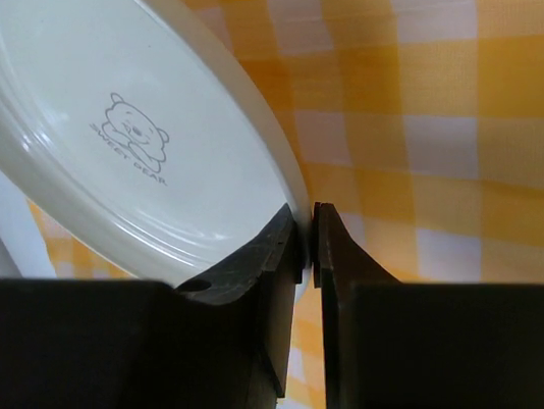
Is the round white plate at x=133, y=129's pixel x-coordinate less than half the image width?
yes
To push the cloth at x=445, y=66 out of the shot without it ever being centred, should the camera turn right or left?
left
